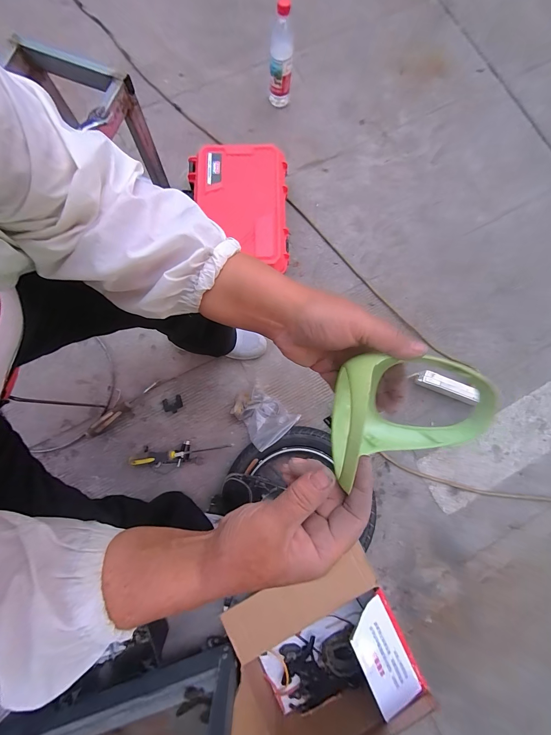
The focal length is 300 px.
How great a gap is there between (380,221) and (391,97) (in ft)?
1.576

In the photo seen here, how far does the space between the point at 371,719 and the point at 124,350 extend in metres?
0.984

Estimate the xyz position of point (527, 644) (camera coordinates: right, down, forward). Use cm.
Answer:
(61.9, 67.9, 73.1)

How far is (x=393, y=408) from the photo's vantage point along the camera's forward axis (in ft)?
0.985

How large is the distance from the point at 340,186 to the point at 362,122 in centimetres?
26.4

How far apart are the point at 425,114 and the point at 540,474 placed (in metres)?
1.164

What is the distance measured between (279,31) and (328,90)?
0.230 metres

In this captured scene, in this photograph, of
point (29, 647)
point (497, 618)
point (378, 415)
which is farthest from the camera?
point (497, 618)

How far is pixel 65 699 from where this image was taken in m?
0.598

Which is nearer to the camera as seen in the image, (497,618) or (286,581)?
(286,581)

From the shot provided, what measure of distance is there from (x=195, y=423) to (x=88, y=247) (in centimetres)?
59.4

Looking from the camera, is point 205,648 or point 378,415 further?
point 205,648

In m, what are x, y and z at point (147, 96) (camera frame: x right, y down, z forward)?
(-0.421, -0.895, 0.984)

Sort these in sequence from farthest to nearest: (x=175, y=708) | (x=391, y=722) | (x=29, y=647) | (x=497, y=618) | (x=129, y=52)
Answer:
(x=129, y=52), (x=497, y=618), (x=175, y=708), (x=391, y=722), (x=29, y=647)

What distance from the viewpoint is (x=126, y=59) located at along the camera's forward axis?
1003 mm

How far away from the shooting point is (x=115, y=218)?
242 mm

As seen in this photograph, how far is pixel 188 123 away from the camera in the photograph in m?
0.964

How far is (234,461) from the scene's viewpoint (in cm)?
76.2

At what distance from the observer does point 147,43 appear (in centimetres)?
102.0

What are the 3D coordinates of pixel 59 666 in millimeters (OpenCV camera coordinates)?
(-147, 204, 203)

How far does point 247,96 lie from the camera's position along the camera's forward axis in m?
1.043

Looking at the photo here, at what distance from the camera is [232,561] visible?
0.210 m

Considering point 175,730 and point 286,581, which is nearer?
point 286,581
